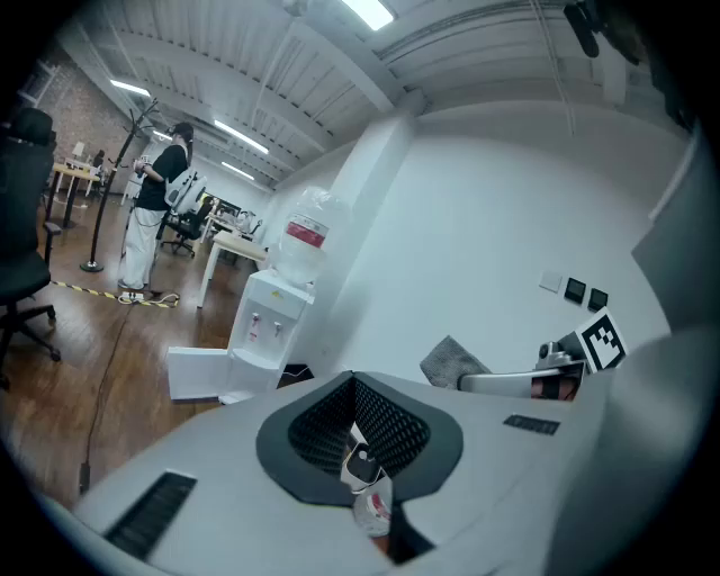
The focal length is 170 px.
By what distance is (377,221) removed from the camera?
133.7cm

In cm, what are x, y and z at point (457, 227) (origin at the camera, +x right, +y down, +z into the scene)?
(59.2, -35.4, 90.0)

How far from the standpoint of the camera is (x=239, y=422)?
0.048 meters

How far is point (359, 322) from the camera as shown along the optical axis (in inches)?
47.11

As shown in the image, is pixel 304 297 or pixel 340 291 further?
pixel 340 291

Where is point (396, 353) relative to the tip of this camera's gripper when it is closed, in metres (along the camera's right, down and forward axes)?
(0.220, 0.344, 0.846)

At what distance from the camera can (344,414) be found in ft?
0.287

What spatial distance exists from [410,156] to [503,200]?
0.944 metres

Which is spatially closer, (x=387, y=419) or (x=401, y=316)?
(x=387, y=419)

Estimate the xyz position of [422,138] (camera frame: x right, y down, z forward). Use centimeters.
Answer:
(60.5, -139.5, 123.8)

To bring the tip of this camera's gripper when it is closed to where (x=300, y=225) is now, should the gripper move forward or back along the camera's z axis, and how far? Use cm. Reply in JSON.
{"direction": "forward", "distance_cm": 59.8}

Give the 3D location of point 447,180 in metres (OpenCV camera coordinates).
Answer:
(0.626, -0.749, 0.998)

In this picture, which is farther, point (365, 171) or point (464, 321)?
point (365, 171)

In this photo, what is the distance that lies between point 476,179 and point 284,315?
4.564 feet

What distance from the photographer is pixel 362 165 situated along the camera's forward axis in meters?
1.279

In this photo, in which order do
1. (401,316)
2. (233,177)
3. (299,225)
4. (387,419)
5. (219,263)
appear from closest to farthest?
1. (387,419)
2. (299,225)
3. (401,316)
4. (219,263)
5. (233,177)

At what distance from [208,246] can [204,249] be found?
31.6 cm

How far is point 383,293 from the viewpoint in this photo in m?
1.131

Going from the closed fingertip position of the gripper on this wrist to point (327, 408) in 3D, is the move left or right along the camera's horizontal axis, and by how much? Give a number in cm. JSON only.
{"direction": "left", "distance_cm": 2.3}

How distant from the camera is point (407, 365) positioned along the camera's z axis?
894 mm

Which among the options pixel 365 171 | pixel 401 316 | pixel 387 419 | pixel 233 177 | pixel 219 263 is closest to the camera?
pixel 387 419

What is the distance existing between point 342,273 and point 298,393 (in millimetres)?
1310

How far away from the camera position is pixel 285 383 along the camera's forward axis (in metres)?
1.198

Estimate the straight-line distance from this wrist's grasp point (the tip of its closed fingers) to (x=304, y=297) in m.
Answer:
0.674

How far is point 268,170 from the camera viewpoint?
14.120 feet

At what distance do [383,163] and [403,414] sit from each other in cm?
159.7

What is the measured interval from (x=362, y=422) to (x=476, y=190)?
4.156ft
